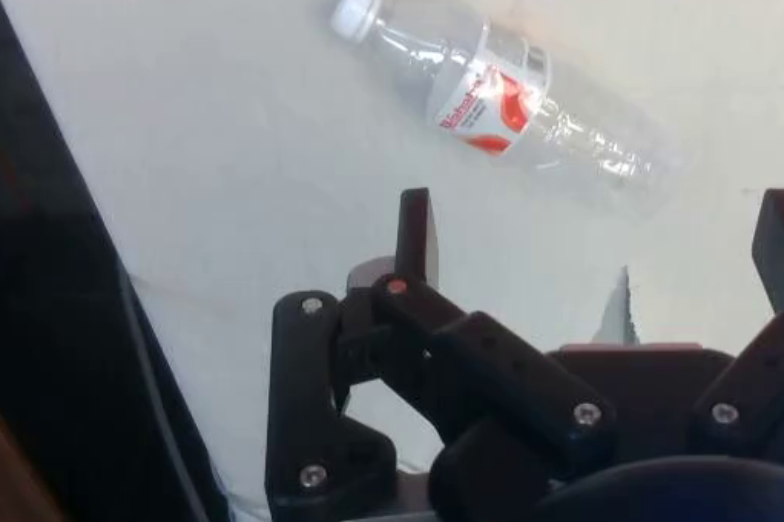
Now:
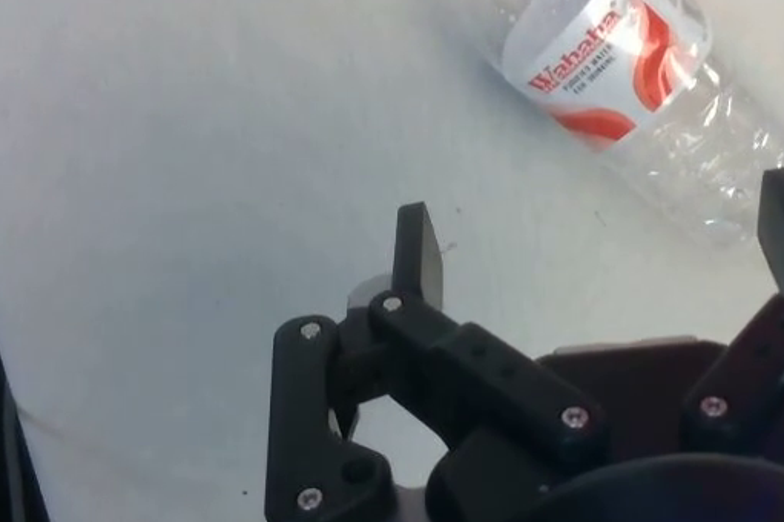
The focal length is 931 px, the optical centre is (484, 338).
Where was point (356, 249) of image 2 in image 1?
[365, 226]
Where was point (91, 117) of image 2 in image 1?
[182, 166]
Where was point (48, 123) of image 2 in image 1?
[157, 173]
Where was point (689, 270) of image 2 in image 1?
[594, 213]
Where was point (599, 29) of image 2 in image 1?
[472, 91]
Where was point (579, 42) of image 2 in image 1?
[462, 100]
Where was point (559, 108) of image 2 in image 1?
[463, 136]
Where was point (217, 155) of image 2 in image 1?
[264, 179]
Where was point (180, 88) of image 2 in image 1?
[234, 141]
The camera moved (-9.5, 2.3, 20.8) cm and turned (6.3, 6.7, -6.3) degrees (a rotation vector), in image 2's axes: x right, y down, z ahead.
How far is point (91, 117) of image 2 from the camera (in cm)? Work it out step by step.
Match in image 1: (182, 166)
Lens distortion: small
Without the rotation = (182, 166) rotated by (-6.3, -6.7, 6.3) degrees = (79, 226)
Shift in y = 226 - 117 = 109 px
Pixels from centre = 226 - 338 = -112 px
Depth = (focal length × move down - pixels from centre × move ahead) / shift = (931 × 2.3 - (-112) × 20.8) / 109 = (2141.3 - (-2329.6)) / 109 = 4470.9 / 109 = 41.0 cm
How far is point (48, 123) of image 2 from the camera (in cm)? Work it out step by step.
Match in image 1: (157, 173)
Lens distortion: small
Without the rotation = (157, 173) rotated by (-6.3, -6.7, 6.3) degrees = (51, 230)
Shift in y = 230 - 123 = 107 px
Pixels from centre = 230 - 338 = -108 px
Depth = (focal length × move down - pixels from centre × move ahead) / shift = (931 × 2.3 - (-108) × 20.8) / 107 = (2141.3 - (-2246.4)) / 107 = 4387.7 / 107 = 41.0 cm
